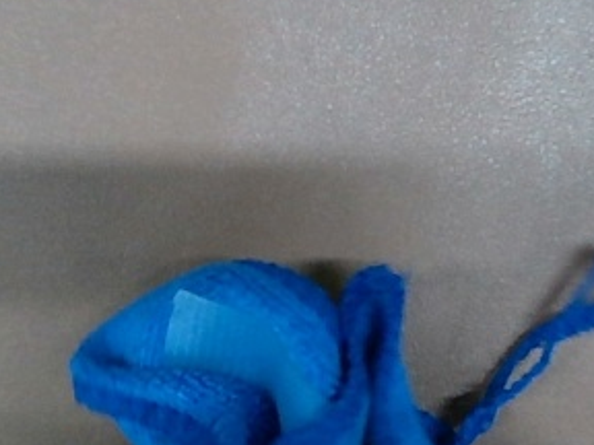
(1) What's the straight distance from the spot at (145,89) over to the spot at (29,122) (centimetres)? Number only.
Solution: 2.4
(2) I'm checking: the spot at (139,137) further than 7 centimetres from the camera?
Solution: yes
(3) Give me the depth of the spot at (13,5). [centimetres] Number only.
Solution: 15.5
(4) what is distance between the spot at (139,137) and the spot at (322,108)
[centimetres] Number only.
Solution: 3.6
(5) depth of the spot at (260,340)
[centimetres] Number only.
Solution: 13.6
(6) If you stretched a string from the spot at (13,5) straight to the spot at (260,340), how long would it be (centimetres)? Number only.
Solution: 8.1
(7) In this picture, how far from the camera is the spot at (108,137) (centimetres)? Number only.
Solution: 15.7
(8) Depth estimate for the spot at (322,108), please. [centimetres] Number only.
Solution: 15.4
